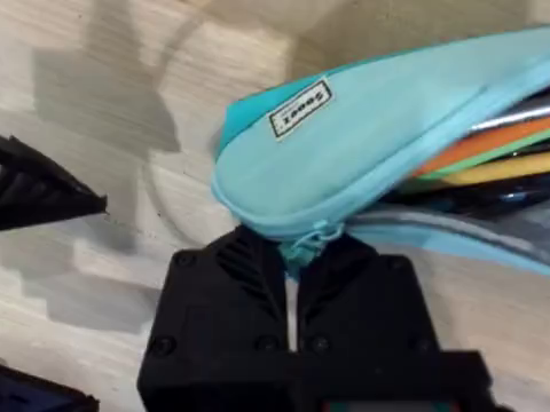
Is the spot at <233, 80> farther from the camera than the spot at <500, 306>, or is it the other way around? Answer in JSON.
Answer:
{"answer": "spot at <500, 306>"}
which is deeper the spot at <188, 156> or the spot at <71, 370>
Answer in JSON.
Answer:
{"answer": "spot at <71, 370>"}
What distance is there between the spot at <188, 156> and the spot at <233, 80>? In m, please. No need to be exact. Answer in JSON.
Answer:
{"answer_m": 0.05}
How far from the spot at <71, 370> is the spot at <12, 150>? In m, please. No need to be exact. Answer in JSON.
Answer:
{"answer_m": 0.24}
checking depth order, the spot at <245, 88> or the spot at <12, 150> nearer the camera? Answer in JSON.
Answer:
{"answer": "spot at <12, 150>"}
